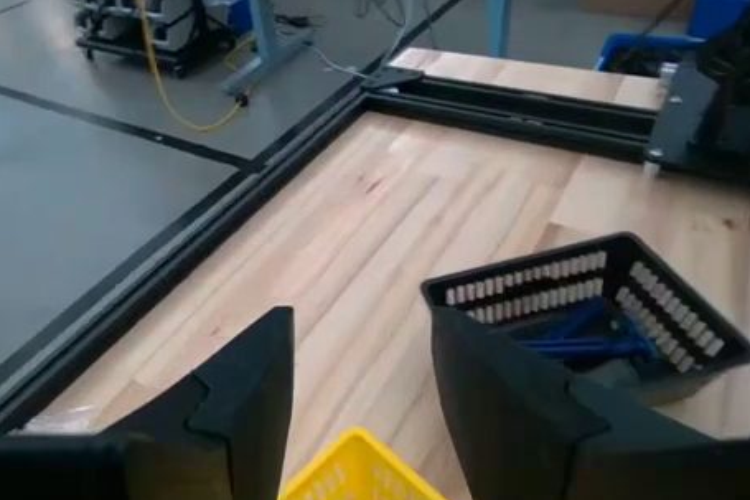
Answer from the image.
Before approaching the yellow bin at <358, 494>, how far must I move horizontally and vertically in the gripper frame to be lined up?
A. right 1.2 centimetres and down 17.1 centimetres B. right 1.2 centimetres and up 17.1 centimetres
A. right 1.2 centimetres and down 17.1 centimetres
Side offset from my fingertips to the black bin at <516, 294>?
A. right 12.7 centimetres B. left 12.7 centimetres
A. right 12.7 centimetres
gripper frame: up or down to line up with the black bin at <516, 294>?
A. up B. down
B. down
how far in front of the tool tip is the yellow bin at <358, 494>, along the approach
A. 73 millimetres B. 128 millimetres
B. 128 millimetres
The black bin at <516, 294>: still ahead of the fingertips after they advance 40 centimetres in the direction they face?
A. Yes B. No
B. No
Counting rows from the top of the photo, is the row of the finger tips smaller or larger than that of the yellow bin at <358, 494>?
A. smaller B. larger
A. smaller
